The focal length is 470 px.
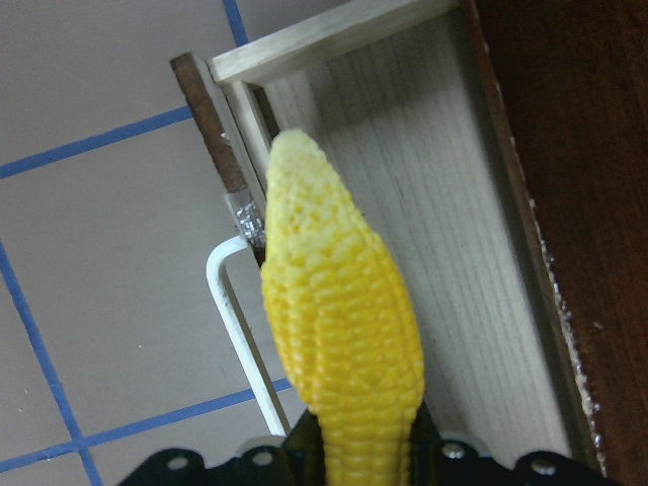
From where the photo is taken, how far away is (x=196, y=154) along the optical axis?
0.378 meters

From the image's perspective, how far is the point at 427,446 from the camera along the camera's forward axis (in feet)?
0.398

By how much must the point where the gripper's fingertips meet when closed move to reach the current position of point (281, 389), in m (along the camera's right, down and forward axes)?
(-0.052, 0.070, 0.255)

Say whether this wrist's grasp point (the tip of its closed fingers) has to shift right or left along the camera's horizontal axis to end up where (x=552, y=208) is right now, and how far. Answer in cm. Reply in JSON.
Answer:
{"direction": "right", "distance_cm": 7.3}

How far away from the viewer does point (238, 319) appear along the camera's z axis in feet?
0.812

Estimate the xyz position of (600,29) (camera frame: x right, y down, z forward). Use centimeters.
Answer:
(9.9, -7.7, 16.8)

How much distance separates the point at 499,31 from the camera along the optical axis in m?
0.168

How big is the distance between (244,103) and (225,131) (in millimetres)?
36

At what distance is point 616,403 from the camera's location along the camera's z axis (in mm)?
191

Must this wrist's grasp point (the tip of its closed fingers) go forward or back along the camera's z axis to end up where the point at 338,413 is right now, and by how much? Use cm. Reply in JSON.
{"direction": "back", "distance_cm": 3.1}

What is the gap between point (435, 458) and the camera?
0.114 m

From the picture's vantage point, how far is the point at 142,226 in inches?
15.26

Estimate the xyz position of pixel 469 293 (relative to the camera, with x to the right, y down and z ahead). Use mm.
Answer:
(84, 28, 276)

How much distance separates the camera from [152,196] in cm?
38.3

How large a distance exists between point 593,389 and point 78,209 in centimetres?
37.8

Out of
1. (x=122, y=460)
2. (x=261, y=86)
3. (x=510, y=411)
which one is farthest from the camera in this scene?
(x=122, y=460)

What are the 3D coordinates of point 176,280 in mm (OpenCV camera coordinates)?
(-126, 30, 396)

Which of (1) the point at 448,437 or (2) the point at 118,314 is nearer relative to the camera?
(1) the point at 448,437

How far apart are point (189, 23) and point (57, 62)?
10.9 centimetres

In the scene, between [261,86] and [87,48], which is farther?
[87,48]

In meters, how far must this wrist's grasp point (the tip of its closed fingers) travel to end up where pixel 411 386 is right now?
0.034

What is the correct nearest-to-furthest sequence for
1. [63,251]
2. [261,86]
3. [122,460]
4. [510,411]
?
[261,86], [510,411], [63,251], [122,460]

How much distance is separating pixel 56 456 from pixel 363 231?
0.429m

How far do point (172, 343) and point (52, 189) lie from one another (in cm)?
16.0

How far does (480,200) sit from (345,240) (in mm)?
160

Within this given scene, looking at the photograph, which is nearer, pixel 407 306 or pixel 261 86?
pixel 407 306

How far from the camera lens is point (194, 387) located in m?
0.412
